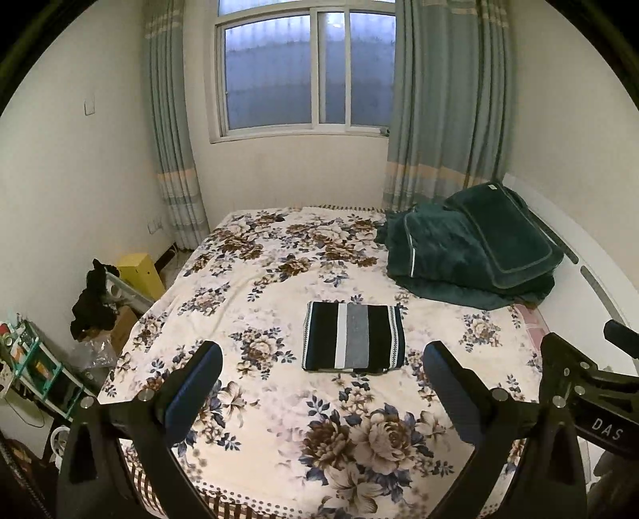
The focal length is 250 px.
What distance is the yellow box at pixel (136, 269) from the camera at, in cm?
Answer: 132.1 centimetres
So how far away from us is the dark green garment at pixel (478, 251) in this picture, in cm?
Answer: 87.2 centimetres
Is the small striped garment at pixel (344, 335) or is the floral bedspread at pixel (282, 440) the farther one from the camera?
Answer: the small striped garment
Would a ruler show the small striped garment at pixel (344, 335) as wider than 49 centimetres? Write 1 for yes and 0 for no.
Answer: 0
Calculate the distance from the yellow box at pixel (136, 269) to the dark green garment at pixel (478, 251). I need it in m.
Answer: 1.960 metres
